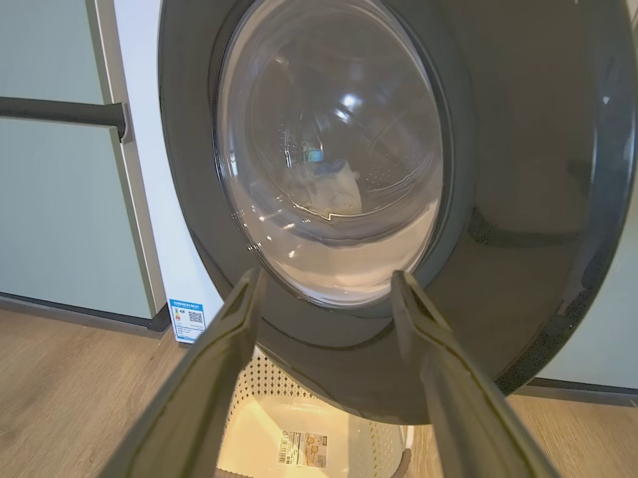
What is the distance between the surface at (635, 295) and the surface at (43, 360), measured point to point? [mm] distance from the surface at (635, 295) to the surface at (43, 360) is roughly 1119mm
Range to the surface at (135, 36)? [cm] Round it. Looking through the camera, the surface at (135, 36) is about 39cm away.
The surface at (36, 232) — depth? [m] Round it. The surface at (36, 232) has a depth from the camera of 0.60m.
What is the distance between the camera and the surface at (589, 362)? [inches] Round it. The surface at (589, 362) lies at roughly 23in from the camera.
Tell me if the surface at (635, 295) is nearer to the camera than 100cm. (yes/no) Yes.
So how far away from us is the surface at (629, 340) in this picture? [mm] The distance between the lens and the surface at (629, 340) is 540mm.
